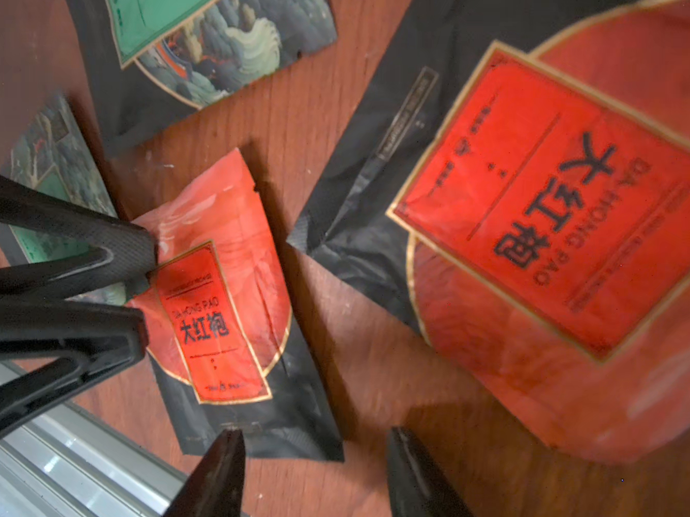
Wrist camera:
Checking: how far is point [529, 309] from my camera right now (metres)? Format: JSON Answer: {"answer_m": 0.079}
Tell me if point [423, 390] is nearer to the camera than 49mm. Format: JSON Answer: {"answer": false}
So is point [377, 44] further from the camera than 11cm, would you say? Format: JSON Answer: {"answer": false}
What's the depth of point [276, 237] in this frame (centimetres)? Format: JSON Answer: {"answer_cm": 10.1}
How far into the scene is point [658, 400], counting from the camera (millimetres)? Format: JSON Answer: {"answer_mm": 76}
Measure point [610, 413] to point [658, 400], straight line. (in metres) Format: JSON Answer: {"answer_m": 0.009}
